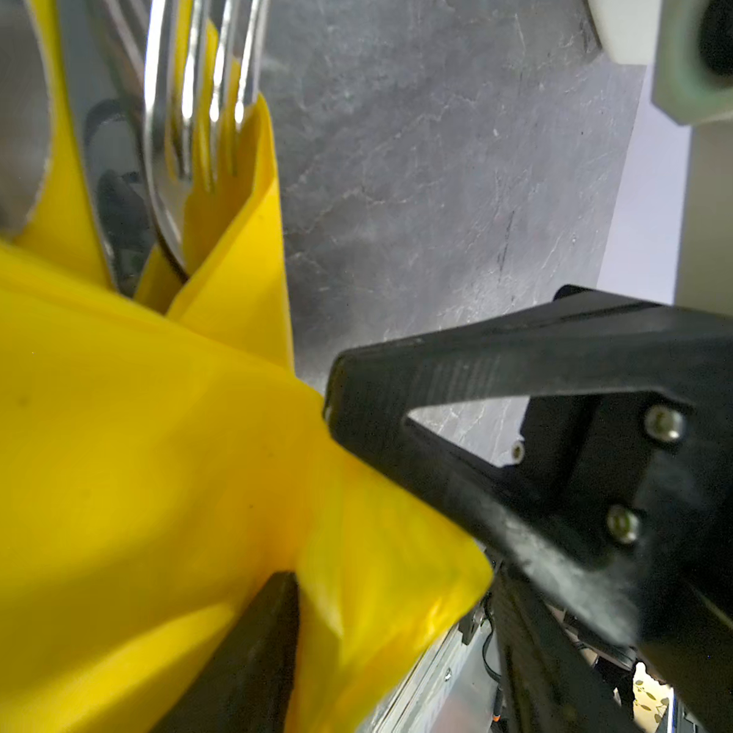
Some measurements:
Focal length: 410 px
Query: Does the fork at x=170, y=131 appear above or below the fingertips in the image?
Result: above
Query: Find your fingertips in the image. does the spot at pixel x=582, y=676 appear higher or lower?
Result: lower
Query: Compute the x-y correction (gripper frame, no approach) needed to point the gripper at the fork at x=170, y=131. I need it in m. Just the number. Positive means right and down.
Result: (-0.037, -0.089)
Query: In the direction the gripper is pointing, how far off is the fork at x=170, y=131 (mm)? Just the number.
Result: 20
